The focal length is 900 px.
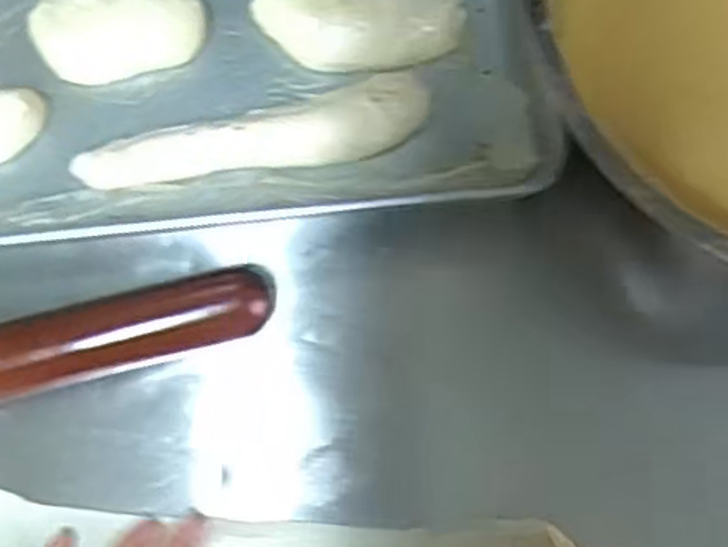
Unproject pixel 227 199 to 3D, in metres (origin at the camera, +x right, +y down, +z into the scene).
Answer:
(-0.079, -0.043, 0.522)

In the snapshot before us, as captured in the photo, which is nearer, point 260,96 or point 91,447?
point 91,447

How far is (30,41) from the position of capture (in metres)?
0.55

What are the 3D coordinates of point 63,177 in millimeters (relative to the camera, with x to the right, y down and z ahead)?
(-176, -56, 523)

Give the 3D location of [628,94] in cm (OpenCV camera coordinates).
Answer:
(15.1, -10.2, 51.9)

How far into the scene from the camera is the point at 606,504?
2.291ft

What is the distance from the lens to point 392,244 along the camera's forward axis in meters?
0.85

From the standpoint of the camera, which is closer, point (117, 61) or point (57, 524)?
point (57, 524)

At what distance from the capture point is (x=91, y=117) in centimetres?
53.9

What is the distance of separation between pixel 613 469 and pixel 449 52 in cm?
34.6

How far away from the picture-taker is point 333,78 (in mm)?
545

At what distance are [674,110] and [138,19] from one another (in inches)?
12.46

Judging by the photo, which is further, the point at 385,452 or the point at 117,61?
the point at 385,452

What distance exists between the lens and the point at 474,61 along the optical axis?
54.2 centimetres

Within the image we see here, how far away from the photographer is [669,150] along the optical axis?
51.0cm

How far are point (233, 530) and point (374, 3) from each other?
1.005 feet

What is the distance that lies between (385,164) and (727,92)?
0.20 meters

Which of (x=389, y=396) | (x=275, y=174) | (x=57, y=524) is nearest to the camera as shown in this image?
(x=57, y=524)

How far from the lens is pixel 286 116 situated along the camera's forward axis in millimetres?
516

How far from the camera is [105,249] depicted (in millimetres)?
546

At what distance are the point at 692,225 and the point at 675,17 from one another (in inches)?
6.48

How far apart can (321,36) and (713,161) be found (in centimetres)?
23.6

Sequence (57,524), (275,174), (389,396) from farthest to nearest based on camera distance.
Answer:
(389,396) > (275,174) > (57,524)
